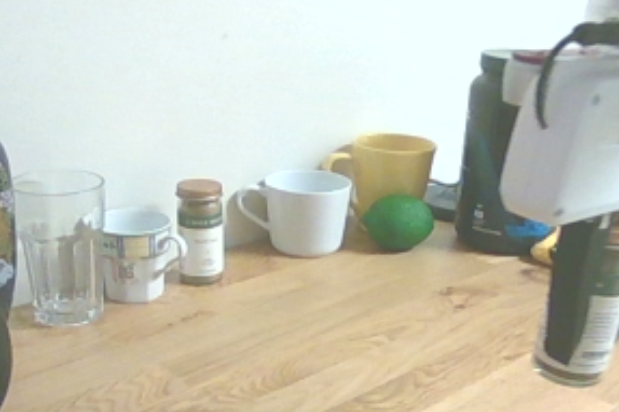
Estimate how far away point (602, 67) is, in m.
0.405
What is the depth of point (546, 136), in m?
0.413
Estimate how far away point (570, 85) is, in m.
0.404
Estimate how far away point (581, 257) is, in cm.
48.3
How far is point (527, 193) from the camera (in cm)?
42.7
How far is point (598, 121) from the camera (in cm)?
41.6
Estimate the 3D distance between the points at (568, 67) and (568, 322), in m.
0.164
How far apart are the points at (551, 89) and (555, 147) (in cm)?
2.8
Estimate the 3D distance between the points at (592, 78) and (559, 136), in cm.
3.0
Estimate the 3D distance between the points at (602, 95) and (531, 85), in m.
0.035
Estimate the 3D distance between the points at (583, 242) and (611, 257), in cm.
6.6
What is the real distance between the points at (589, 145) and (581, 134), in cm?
1.2
